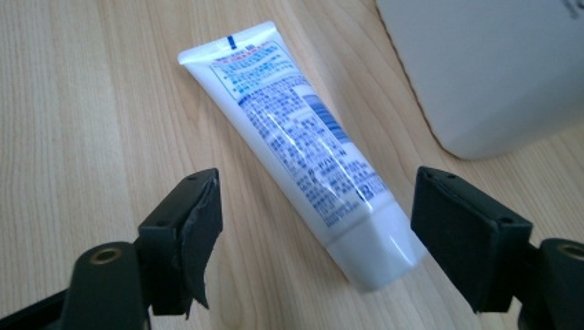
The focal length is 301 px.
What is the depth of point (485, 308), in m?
0.069
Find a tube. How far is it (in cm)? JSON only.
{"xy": [303, 156], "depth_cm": 13.5}
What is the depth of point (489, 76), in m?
0.134
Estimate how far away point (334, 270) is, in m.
0.151
